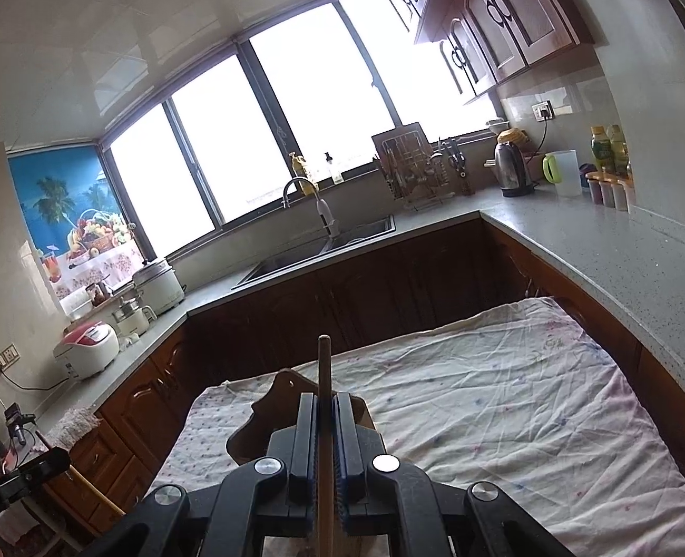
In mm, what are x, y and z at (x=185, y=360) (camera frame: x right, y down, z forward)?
(-745, 375, 1381)

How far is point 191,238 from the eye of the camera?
7.117ft

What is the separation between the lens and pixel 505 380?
41.7cm

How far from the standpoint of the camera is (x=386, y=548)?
0.816 feet

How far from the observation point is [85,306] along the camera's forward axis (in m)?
1.415

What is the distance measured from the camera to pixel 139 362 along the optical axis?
111.3 centimetres

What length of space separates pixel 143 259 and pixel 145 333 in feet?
3.252

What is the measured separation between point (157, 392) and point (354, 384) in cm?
103.6

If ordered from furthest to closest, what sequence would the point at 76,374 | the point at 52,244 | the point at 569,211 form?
the point at 52,244 > the point at 76,374 > the point at 569,211

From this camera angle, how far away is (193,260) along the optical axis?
2059 mm

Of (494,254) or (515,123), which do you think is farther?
(515,123)

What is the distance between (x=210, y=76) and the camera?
176.7cm

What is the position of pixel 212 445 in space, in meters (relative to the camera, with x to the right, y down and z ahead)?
(-0.242, 0.306, 0.511)

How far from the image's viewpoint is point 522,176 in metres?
1.112

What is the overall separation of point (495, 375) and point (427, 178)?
1266 mm

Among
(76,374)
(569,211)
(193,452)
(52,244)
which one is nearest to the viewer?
(193,452)

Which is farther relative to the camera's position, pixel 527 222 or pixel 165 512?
pixel 527 222

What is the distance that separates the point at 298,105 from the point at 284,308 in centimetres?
127.8

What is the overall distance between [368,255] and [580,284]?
0.872 metres

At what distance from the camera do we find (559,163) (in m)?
0.903

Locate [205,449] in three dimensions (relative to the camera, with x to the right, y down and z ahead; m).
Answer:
(-0.253, 0.313, 0.502)

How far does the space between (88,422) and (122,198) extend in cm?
189.6

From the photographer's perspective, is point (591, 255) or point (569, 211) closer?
point (591, 255)
